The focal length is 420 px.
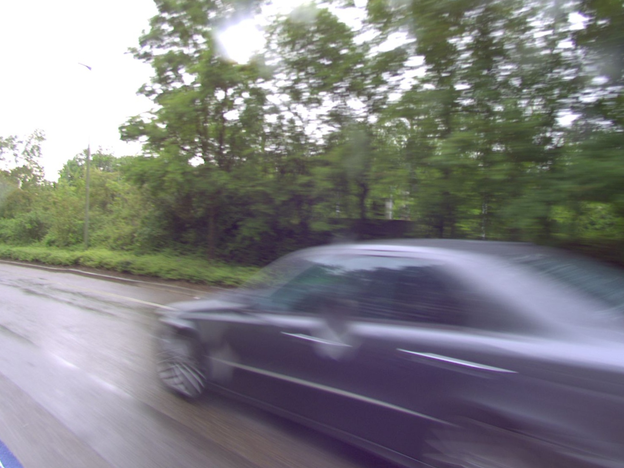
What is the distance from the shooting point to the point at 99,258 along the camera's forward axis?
583 inches

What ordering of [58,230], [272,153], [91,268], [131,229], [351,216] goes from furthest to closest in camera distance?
[58,230] > [131,229] > [91,268] > [272,153] > [351,216]

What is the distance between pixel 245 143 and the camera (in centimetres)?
1211

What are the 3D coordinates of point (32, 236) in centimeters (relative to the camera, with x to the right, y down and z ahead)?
(-1535, 12, 2357)

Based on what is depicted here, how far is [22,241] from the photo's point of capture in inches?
945

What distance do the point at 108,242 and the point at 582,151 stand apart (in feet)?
56.4

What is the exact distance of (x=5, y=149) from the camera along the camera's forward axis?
30.2 metres

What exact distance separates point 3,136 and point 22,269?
79.5 ft

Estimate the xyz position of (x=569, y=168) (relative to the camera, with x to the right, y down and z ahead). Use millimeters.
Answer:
(3964, -973, 6425)

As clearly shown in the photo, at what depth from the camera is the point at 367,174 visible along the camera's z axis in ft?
30.3

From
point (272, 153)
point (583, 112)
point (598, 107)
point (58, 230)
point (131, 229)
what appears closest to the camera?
point (598, 107)

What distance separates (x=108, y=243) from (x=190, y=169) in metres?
10.1

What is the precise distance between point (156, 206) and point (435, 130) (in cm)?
1161

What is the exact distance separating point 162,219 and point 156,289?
4389 mm

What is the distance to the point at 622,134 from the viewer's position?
262 inches

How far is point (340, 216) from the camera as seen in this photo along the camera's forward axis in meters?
10.3

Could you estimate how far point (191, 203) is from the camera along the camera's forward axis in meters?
13.2

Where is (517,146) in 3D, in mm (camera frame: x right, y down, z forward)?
(3242, -1343, 6596)

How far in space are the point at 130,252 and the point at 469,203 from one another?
11.5m

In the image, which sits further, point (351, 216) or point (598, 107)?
point (351, 216)

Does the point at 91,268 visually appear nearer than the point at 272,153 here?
No

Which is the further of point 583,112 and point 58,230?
point 58,230

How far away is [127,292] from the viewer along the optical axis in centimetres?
1055
